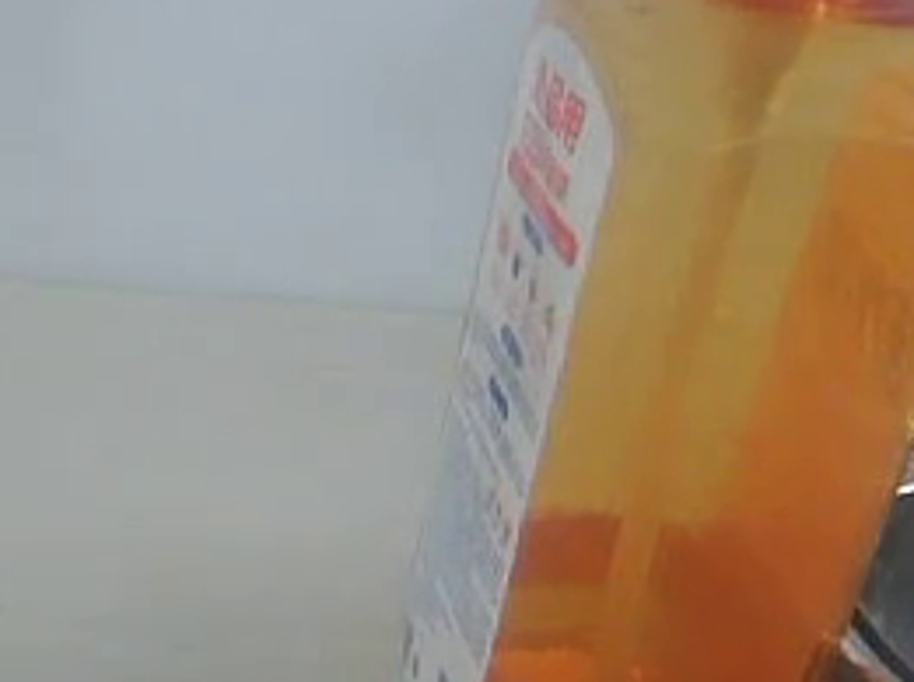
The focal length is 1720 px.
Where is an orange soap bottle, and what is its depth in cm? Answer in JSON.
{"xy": [684, 421], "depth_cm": 31.8}
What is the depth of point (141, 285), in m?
0.668
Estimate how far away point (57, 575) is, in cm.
49.2
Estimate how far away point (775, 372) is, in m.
0.313
